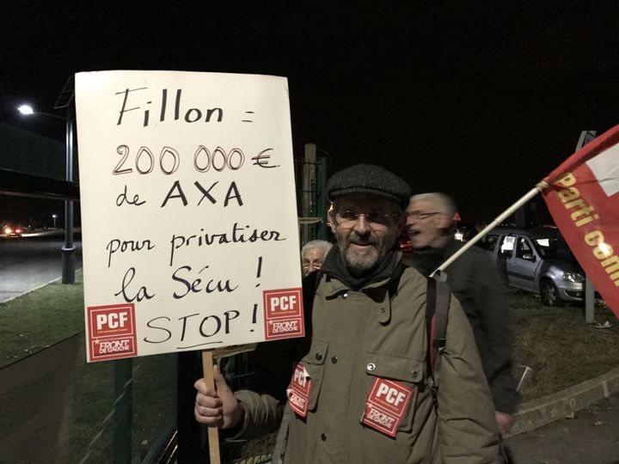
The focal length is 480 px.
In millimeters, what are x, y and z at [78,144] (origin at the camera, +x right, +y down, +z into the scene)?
(-717, -271, 1496)

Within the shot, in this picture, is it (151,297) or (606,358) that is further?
(606,358)

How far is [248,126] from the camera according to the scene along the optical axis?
1.62m

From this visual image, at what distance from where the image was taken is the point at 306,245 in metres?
4.21

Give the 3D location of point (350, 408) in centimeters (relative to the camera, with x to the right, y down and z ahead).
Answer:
(14, 60, 164)

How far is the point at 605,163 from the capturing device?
2211 mm

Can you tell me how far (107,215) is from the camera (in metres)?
1.50

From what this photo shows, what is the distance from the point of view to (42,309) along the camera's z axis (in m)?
2.49

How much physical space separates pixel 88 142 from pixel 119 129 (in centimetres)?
10

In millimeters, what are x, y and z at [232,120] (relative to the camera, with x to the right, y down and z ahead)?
(-256, -370, 1604)

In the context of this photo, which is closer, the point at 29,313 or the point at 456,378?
the point at 456,378

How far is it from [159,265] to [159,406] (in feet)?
6.13

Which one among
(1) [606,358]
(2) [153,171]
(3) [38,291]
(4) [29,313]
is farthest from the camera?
(1) [606,358]

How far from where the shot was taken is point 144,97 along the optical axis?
1531 millimetres

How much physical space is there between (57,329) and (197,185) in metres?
1.40

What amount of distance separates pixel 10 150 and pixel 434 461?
2.10 meters

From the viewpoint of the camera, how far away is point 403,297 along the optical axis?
1.70m

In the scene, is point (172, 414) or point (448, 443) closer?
point (448, 443)

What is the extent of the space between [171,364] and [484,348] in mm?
1924

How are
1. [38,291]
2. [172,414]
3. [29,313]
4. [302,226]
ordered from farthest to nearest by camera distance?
[302,226] > [172,414] > [38,291] > [29,313]

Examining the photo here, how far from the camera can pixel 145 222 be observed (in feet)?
5.00

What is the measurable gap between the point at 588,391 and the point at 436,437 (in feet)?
15.1

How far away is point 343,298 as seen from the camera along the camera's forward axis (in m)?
1.75
